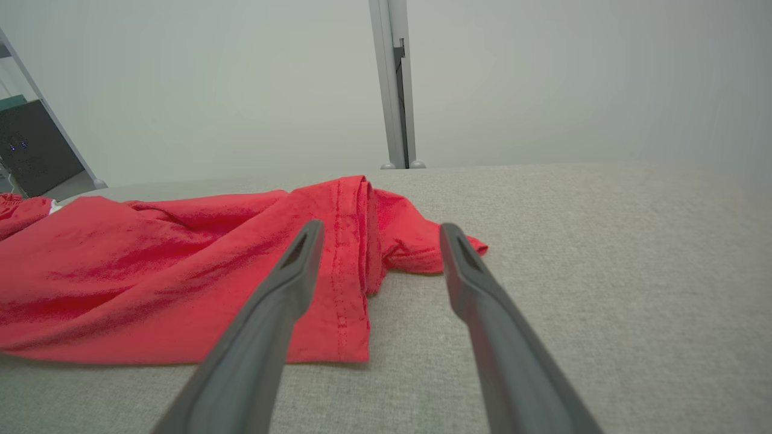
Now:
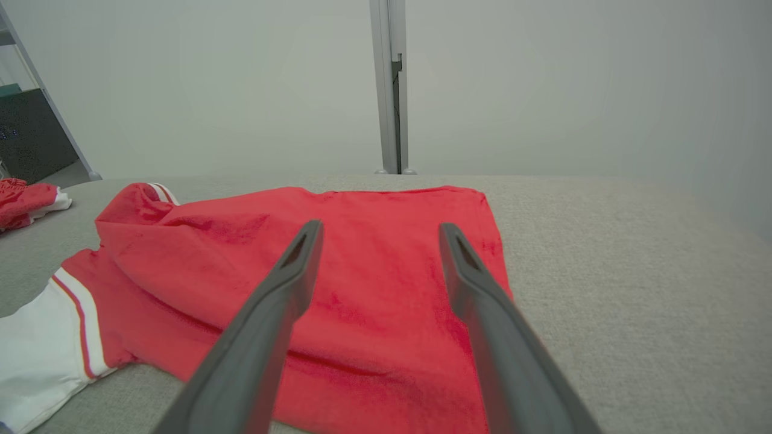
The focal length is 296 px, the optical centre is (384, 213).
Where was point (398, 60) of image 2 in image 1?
[400, 46]
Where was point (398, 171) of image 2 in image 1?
[405, 164]
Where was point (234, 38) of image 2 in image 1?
[227, 33]
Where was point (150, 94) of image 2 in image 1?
[147, 97]
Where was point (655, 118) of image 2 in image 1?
[681, 94]
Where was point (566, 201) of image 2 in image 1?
[594, 192]
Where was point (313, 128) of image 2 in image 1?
[314, 123]
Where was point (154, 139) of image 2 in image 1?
[155, 143]
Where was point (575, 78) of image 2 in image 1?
[593, 54]
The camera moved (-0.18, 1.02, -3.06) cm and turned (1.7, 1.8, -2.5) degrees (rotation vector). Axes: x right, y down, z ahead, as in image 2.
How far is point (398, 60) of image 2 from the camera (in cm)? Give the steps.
Same point in image 1: (400, 46)
Lens distortion: small
Corrected for the turn = (400, 46) rotated by (-1.7, -1.8, 2.5) degrees = (397, 58)
Parallax in y = 58 − 60 = -2 px, too small to triangulate
Depth ≈ 61.7 cm
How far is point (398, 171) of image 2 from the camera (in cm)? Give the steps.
Same point in image 1: (405, 164)
Lens distortion: small
Corrected for the turn = (405, 164) rotated by (-1.7, -1.8, 2.5) degrees = (398, 174)
Parallax in y = 174 − 171 = 3 px, too small to triangulate
Depth ≈ 76.4 cm
